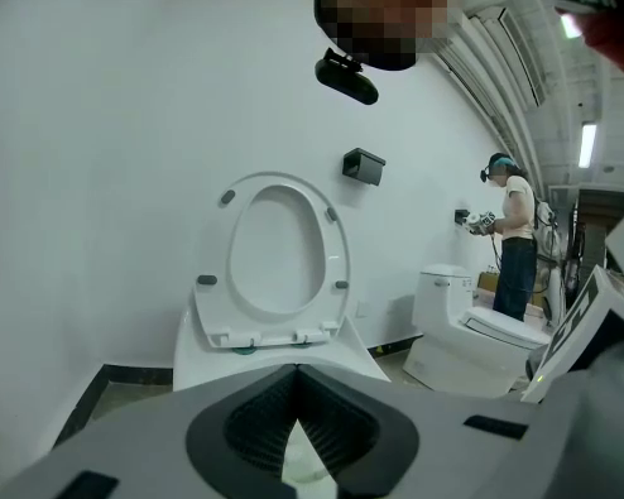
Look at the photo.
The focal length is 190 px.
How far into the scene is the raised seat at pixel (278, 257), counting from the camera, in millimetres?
423mm
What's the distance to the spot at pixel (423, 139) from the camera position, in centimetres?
108.4cm
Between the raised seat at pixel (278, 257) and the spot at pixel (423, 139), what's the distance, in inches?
50.3in
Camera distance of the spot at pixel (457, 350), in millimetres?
661mm
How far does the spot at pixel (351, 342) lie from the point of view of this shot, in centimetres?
41.8cm
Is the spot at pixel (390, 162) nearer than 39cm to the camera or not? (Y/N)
N
